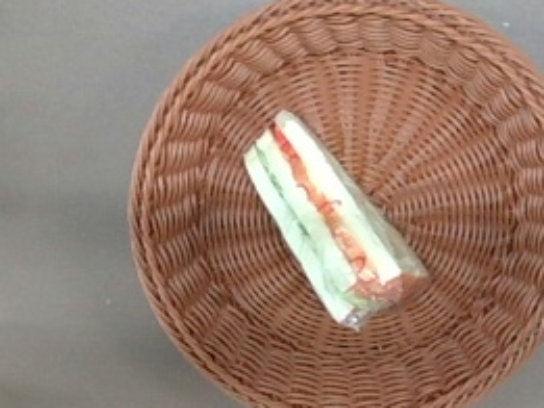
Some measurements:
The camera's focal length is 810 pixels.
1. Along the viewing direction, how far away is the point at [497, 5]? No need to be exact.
54cm
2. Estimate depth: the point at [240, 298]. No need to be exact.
58cm
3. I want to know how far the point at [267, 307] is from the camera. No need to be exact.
58cm
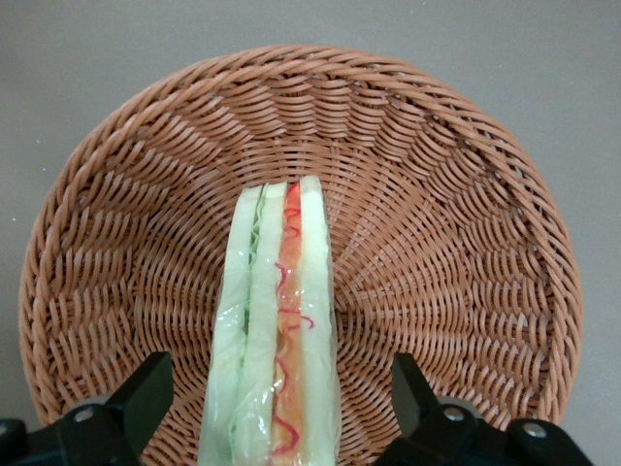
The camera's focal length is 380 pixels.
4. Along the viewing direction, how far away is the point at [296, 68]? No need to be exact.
18cm
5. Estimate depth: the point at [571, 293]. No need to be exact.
19cm
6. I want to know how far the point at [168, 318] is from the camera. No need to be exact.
24cm
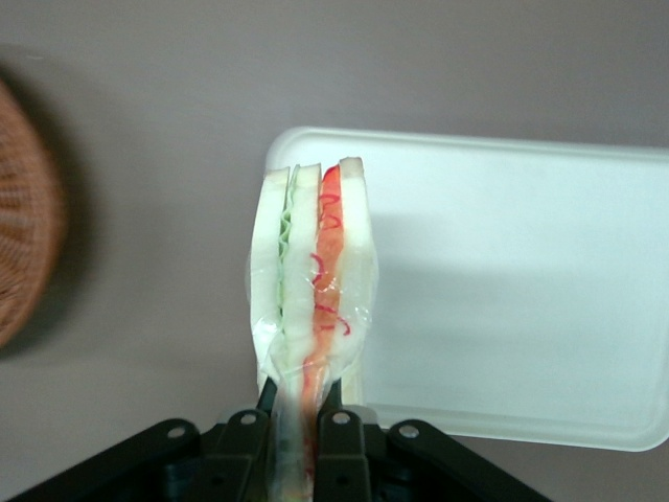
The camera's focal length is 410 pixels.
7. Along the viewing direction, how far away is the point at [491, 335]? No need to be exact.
36cm
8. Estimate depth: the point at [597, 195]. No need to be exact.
34cm
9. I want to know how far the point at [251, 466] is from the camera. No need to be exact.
9cm
